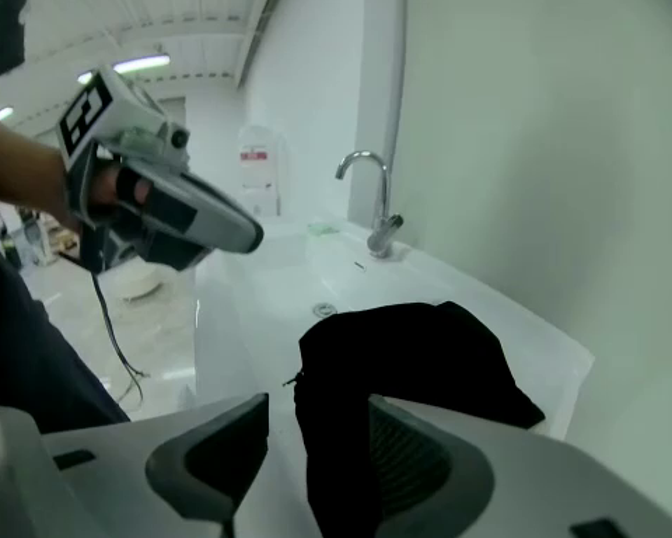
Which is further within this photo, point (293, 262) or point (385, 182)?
point (293, 262)

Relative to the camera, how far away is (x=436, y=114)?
53.4 centimetres

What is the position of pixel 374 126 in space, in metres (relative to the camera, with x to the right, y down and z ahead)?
(0.135, -0.485, 0.654)

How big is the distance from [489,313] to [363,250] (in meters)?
0.344

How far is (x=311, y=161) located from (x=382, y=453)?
42.23 inches

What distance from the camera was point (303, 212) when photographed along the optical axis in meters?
1.126

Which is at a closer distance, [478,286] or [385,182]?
[478,286]

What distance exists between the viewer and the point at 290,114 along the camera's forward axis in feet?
3.656

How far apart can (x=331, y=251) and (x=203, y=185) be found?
494mm

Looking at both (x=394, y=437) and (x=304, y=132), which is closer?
(x=394, y=437)

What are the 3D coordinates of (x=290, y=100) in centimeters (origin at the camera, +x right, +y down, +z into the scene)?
(-25.7, -103.1, 109.4)

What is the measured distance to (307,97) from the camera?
897 mm

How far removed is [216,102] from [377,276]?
406.8cm

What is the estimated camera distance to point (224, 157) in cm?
310.5

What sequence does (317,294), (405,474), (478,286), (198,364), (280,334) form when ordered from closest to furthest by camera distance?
(405,474), (198,364), (478,286), (280,334), (317,294)

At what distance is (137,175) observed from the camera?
10.5 cm

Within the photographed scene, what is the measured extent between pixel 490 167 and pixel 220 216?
0.595 m

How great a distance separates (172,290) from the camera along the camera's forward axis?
1542 millimetres

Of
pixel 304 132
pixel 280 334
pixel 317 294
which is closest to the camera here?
pixel 280 334

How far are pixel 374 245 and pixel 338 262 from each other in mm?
149

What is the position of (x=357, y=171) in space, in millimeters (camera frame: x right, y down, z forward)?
(77, -337, 704)

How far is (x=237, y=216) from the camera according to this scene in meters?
0.135

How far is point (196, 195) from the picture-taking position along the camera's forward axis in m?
0.120
